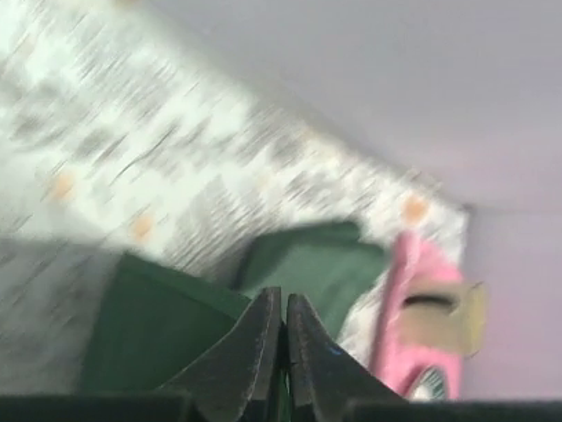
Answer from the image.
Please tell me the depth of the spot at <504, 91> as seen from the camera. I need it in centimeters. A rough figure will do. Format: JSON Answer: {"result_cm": 40}
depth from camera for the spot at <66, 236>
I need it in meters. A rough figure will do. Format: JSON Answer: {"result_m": 0.28}
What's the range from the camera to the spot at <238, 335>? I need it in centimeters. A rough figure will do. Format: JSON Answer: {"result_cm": 11}
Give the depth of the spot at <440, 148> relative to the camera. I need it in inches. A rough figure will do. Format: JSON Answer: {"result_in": 22}
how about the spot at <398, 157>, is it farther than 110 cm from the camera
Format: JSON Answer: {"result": false}
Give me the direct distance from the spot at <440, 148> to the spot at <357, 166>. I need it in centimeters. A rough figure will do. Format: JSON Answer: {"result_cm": 9}
